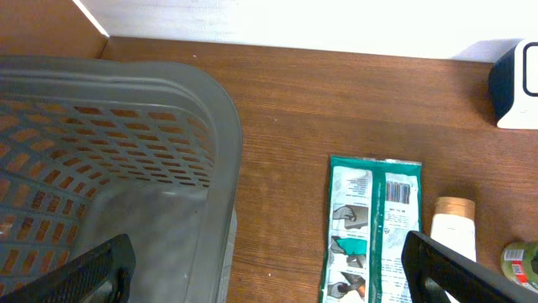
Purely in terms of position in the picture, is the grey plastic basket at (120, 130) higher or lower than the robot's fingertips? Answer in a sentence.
The grey plastic basket at (120, 130) is higher in the picture.
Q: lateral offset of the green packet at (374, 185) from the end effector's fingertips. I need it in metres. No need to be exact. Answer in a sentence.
To line the gripper up with the green packet at (374, 185), it needs to move 0.16m to the right.
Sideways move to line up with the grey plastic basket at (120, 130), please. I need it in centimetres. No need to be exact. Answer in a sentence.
To line the gripper up with the grey plastic basket at (120, 130), it needs to move 15cm to the left.
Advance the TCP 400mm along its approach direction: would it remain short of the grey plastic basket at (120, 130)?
No.
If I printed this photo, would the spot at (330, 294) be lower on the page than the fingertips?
Yes.
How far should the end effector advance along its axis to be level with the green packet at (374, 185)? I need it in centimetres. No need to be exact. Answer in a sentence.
Projected onto the approach axis, the distance from the fingertips to the green packet at (374, 185) comes to 29cm.
